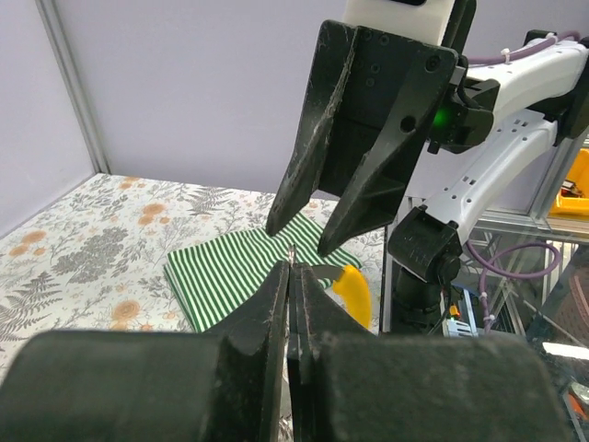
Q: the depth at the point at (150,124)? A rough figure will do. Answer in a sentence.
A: The photo places the point at (150,124) at a depth of 84 centimeters.
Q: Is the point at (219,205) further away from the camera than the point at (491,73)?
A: yes
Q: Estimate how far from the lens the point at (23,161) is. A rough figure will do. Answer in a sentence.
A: Along the camera's viewing axis, the point at (23,161) is 73 centimeters out.
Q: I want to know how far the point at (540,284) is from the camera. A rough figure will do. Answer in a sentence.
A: The range from the camera to the point at (540,284) is 58 centimeters.
